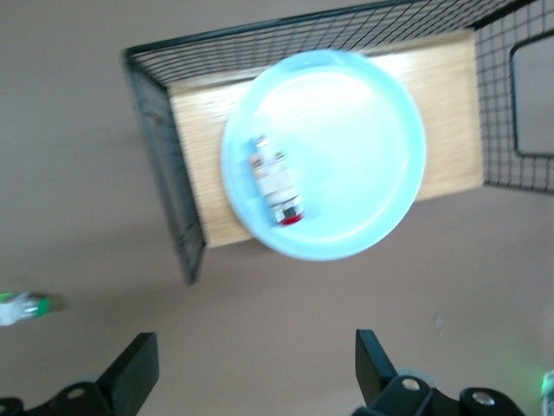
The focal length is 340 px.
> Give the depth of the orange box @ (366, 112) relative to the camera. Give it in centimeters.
No orange box in this image.
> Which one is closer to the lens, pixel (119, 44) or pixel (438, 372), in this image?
Pixel (119, 44).
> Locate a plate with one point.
(346, 146)
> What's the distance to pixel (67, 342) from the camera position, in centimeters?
48.6 centimeters.
